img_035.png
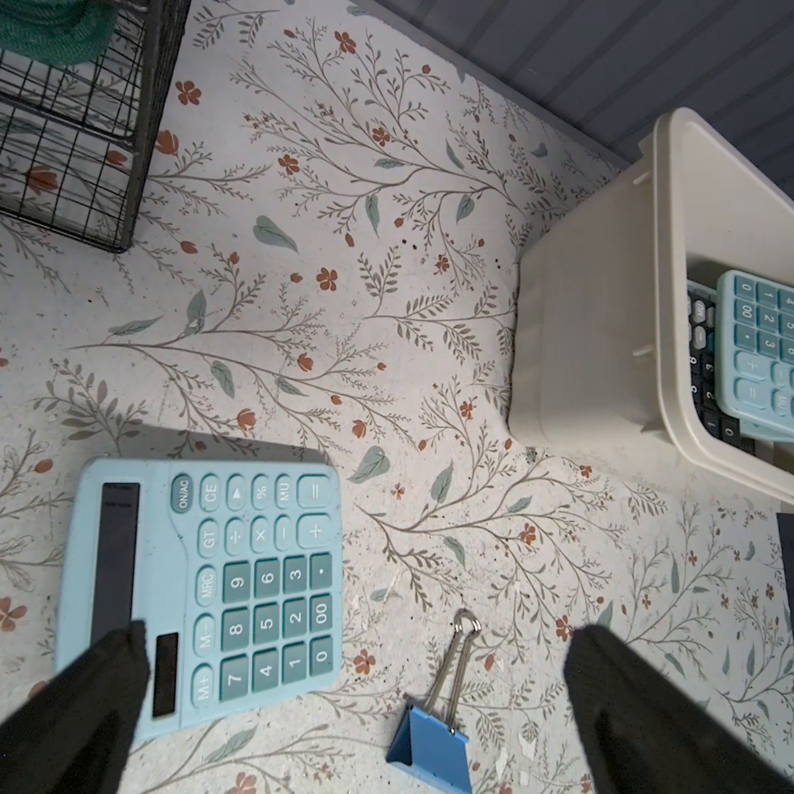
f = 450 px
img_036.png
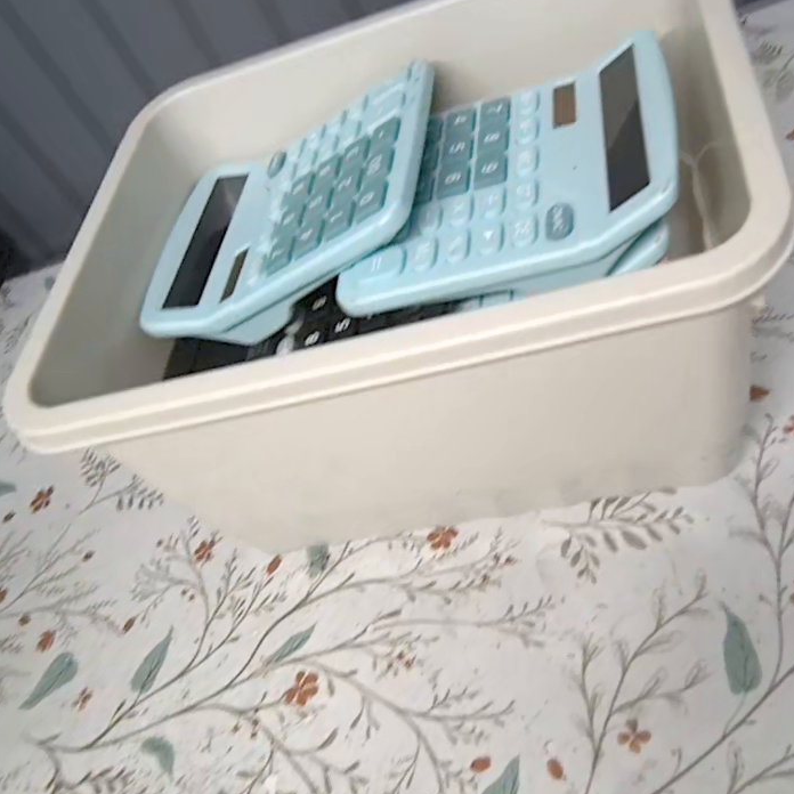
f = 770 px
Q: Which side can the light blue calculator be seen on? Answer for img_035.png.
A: left
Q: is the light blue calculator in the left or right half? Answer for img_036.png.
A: right
